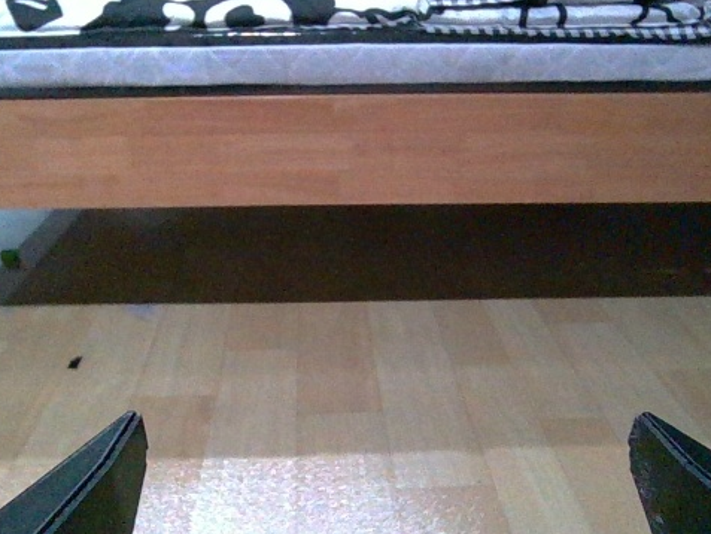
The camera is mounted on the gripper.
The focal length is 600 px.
How far away does the spot at x=334, y=492 sit from the point where this was shot (centimeters)?
The camera is 77.2 centimeters from the spot at x=334, y=492.
Between the spot at x=198, y=424 and the spot at x=130, y=469, what's closest to the camera?
The spot at x=130, y=469 is the nearer one.
What distance is the spot at x=482, y=369 from the camera at (centimeters)?
Depth: 100.4 centimeters.
Does the spot at x=266, y=478 lie farther from the camera than the spot at x=33, y=373? (yes/no)
No.
How far do you reckon the spot at x=266, y=478 is from the spot at x=198, y=424 (centimeters)?
I'd say 15.3 centimeters.
At what distance from the camera does the spot at x=680, y=355 appear (centimeters)?
Somewhere near 103.5 centimeters.
